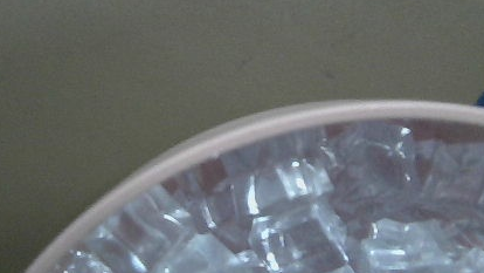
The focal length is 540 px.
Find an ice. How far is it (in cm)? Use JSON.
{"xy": [298, 243], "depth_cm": 17.3}
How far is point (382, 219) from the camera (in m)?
0.175
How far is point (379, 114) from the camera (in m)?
0.171
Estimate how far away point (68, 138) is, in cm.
20.7
